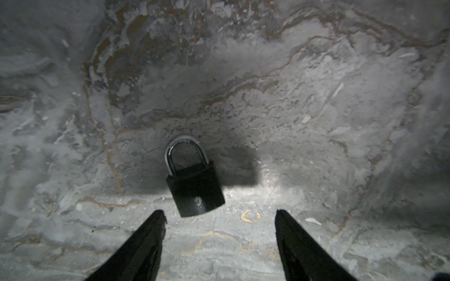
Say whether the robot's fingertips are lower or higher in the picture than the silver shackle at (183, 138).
In the picture, the robot's fingertips appear lower than the silver shackle at (183, 138).

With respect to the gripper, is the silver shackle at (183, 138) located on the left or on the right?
It's left for the silver shackle at (183, 138).

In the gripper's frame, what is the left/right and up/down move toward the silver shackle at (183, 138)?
Move 24 millimeters to the left and 38 millimeters up.

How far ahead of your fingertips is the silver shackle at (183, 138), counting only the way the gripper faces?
Looks like 30 millimeters.

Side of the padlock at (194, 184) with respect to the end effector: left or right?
My answer: left.

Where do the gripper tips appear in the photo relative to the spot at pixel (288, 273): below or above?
In the photo, the gripper tips are above the spot at pixel (288, 273).

